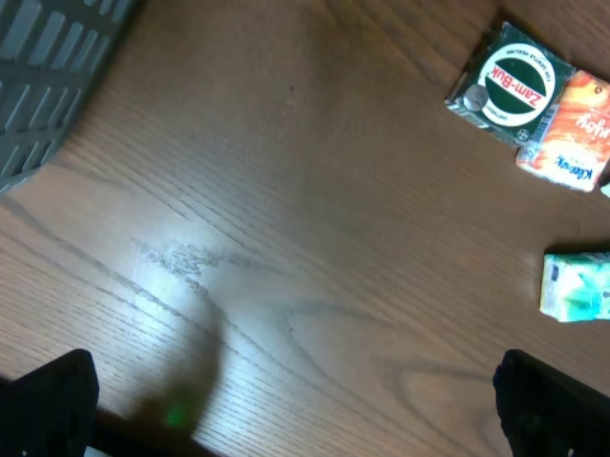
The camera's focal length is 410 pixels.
[request] Is point column 464, row 213 nearer to the camera than point column 543, row 413, or the other way round?
[reply] Point column 543, row 413
[request] Does the camera see point column 228, row 345 from a shorter distance than point column 547, row 380? Reply YES or NO.
[reply] NO
[request] More than 10 centimetres between the camera and point column 281, row 83? Reply YES or NO.
[reply] YES
[request] farther from camera: point column 50, row 385 or point column 209, row 263?
[reply] Point column 209, row 263
[request] Roughly how far is point column 547, row 380 from point column 209, row 263 in the actual scene?
[reply] Roughly 28.2 centimetres
